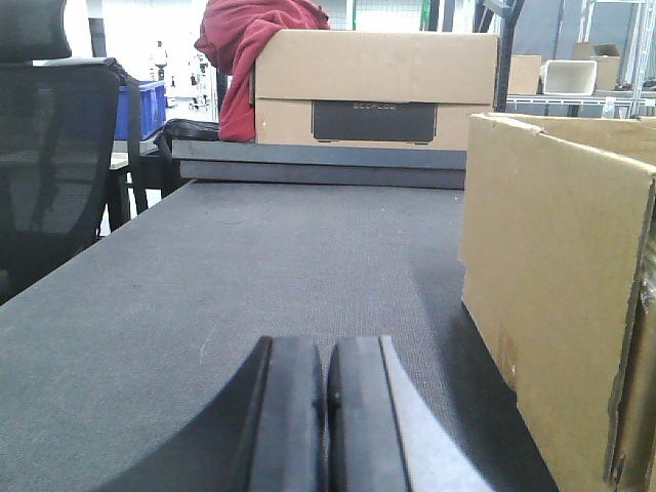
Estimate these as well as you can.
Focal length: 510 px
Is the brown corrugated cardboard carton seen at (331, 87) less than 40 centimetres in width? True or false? true
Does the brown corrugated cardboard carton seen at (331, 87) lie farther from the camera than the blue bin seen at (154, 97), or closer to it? closer
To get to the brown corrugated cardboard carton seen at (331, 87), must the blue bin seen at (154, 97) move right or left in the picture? right
